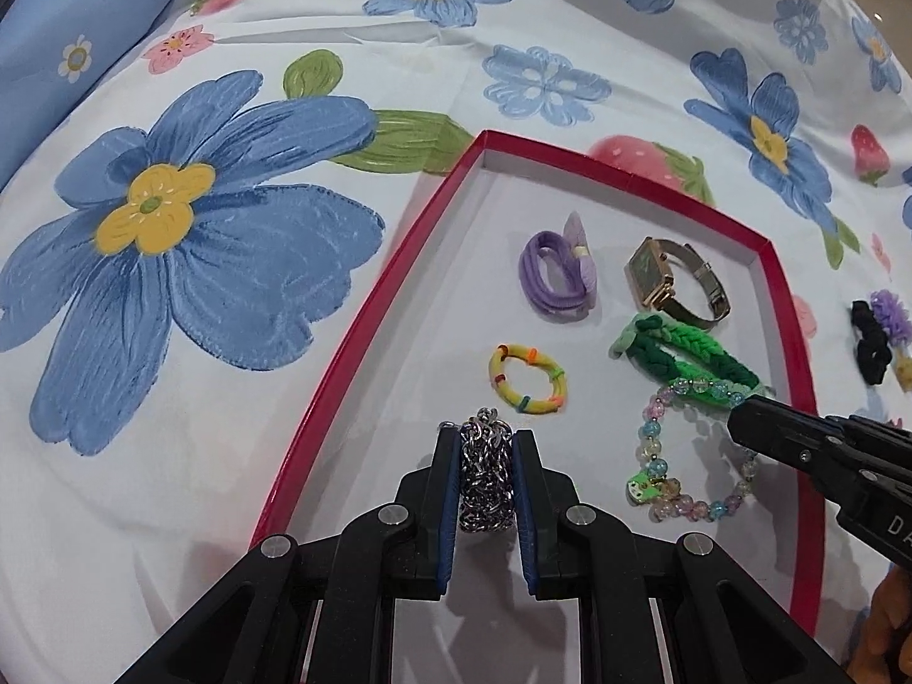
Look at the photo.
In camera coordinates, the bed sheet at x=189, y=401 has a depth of 4.5 inches.
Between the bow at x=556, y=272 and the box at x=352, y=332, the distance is 4.0 inches.
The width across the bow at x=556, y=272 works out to 1.4 inches.
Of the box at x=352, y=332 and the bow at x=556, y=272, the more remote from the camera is the bow.
